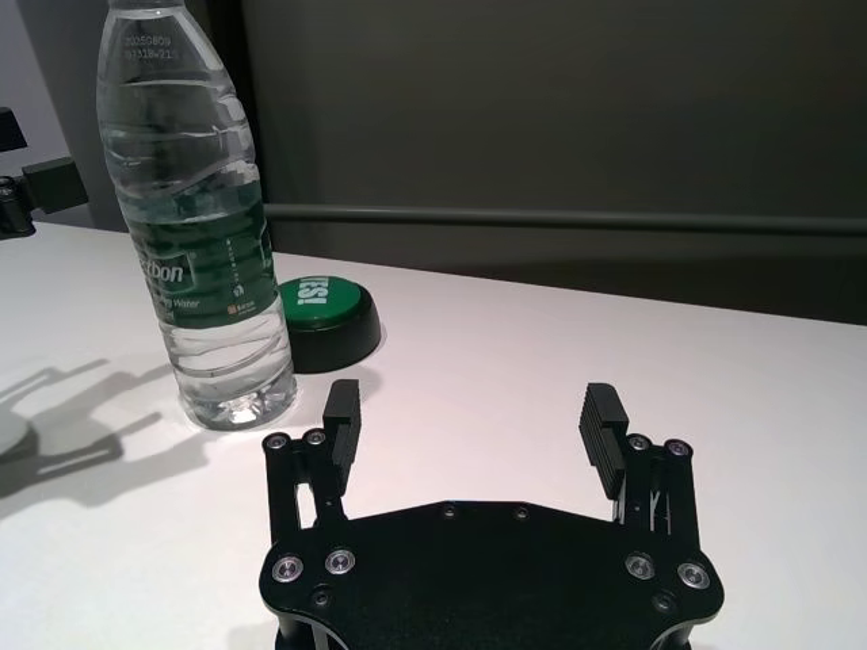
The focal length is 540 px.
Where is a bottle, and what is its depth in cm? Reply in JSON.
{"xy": [172, 121], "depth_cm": 21.5}
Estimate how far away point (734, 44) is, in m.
0.719
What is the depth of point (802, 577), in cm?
21.7
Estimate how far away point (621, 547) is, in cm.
10.5
